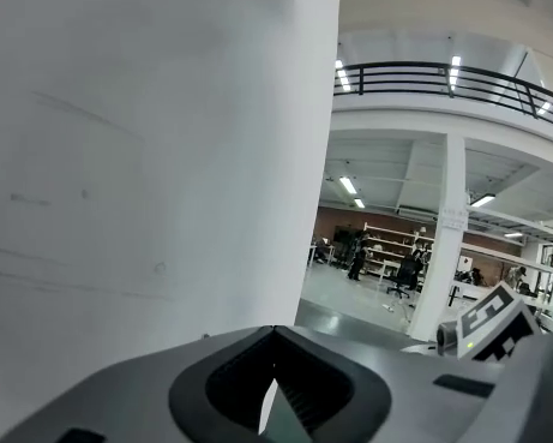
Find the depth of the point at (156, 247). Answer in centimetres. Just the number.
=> 15.8
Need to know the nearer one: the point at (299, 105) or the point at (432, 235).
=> point at (299, 105)
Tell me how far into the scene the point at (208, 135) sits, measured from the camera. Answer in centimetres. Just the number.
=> 18.6
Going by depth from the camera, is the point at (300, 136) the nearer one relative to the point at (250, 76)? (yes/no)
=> no
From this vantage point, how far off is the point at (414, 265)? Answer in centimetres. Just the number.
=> 437.4
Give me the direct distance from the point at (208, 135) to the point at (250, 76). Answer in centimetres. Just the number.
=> 11.5
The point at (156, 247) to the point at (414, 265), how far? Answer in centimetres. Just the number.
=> 598.7
